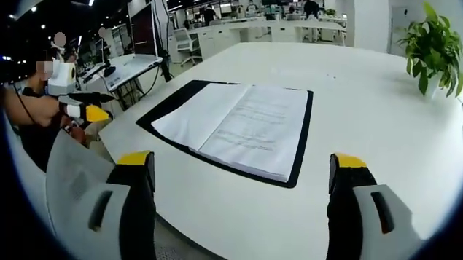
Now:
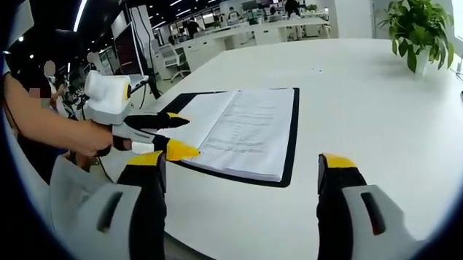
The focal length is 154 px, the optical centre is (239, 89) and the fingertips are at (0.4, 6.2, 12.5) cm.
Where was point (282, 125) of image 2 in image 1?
[293, 126]
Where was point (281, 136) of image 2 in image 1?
[291, 137]
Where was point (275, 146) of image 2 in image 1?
[285, 146]
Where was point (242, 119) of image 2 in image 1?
[254, 115]
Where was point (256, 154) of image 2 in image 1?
[265, 152]
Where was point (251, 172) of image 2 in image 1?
[260, 169]
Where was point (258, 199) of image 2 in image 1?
[264, 197]
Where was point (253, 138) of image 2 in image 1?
[264, 135]
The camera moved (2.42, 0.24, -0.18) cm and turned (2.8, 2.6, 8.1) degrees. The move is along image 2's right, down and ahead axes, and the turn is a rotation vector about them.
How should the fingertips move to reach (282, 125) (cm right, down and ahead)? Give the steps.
Match in image 1: (293, 126)
Lens distortion: too large to triangulate
Depth by eye ≈ 31.8 cm
Right of the camera ≈ 9.3 cm
Down from the camera ≈ 7.9 cm
Offset = (right, down, depth) − fingertips = (9.3, 7.9, 31.8) − (0.4, 6.2, 12.5) = (8.9, 1.7, 19.3) cm
Would closing now pinch that exact spot? no
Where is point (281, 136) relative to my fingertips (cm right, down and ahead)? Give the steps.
Match in image 1: (291, 137)
Lens distortion: too large to triangulate
Depth by eye ≈ 28.9 cm
Right of the camera ≈ 8.3 cm
Down from the camera ≈ 9.4 cm
Offset = (right, down, depth) − fingertips = (8.3, 9.4, 28.9) − (0.4, 6.2, 12.5) = (7.9, 3.2, 16.4) cm
Would closing now pinch that exact spot? no
